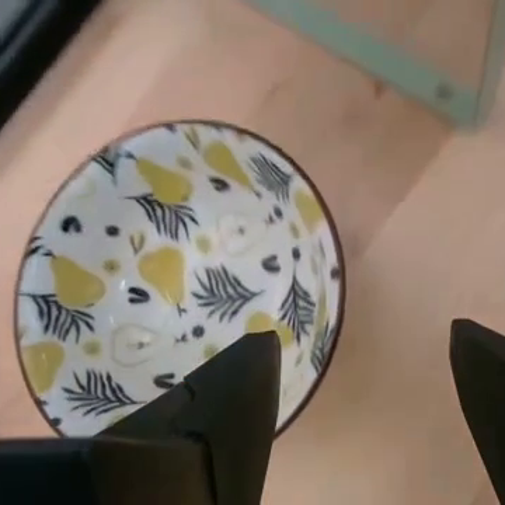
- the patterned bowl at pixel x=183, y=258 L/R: Left.
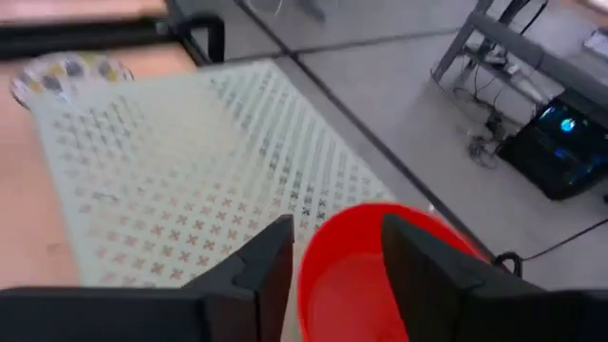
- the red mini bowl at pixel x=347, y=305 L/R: Right.
